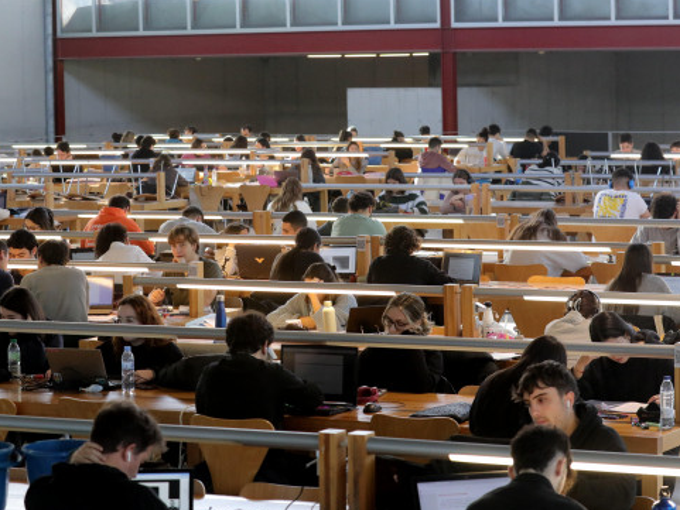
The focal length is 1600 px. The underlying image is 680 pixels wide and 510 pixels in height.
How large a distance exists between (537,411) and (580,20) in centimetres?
1775

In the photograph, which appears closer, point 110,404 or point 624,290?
point 110,404

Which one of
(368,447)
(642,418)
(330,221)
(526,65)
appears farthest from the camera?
(526,65)

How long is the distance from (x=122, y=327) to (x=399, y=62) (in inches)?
927

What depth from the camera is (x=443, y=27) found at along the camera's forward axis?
74.8 ft

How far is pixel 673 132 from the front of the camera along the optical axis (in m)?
25.8

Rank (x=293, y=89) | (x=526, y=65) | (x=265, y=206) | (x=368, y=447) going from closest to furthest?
(x=368, y=447) < (x=265, y=206) < (x=526, y=65) < (x=293, y=89)

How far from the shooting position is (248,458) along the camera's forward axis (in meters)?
5.42

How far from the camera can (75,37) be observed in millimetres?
25986

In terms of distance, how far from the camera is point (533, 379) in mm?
4851

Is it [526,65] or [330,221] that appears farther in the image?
[526,65]

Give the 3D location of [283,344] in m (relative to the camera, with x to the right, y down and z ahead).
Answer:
(-0.24, 0.38, 6.85)

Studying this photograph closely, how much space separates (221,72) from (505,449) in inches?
1007

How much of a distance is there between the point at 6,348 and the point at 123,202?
3801 millimetres

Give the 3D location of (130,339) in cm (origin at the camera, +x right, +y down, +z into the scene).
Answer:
(-93, 38, 710)

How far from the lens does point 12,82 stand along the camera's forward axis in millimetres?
25708

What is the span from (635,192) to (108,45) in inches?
585

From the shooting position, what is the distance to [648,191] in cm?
1307

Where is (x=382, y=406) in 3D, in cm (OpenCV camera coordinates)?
(17, 61, 642)

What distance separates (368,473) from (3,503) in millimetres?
1085

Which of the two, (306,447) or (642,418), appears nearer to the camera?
(306,447)

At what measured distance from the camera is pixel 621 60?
2624 cm

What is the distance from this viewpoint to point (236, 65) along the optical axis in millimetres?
29392
